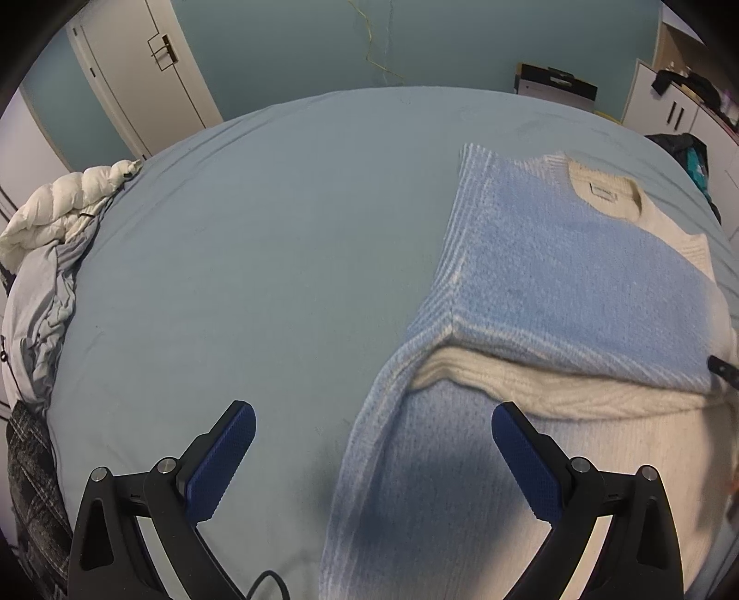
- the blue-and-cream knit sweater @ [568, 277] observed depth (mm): 194
